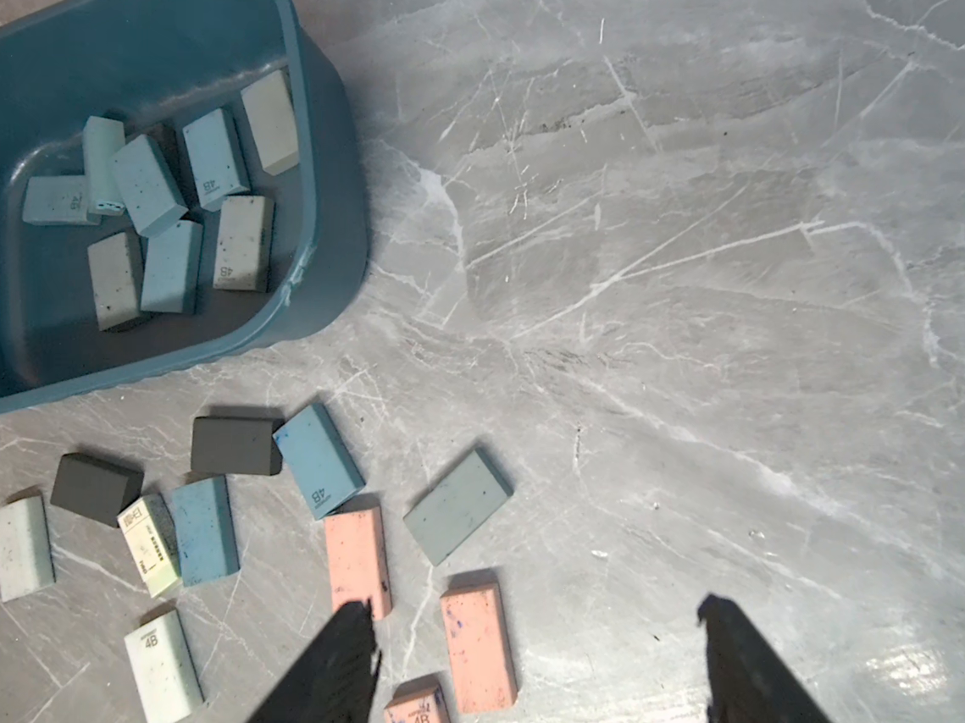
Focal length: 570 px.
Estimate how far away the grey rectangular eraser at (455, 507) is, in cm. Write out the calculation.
Physical span ≈ 4.5 cm
Opposite edges: (417, 542), (494, 472)
Span in the image = sqrt((494 - 417)^2 + (542 - 472)^2) = 104 px
Distance = focal length * physical span / span in the image = 570 * 4.5 / 104 = 24.7 cm
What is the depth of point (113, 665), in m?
0.287
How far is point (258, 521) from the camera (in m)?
0.279
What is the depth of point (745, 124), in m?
0.251
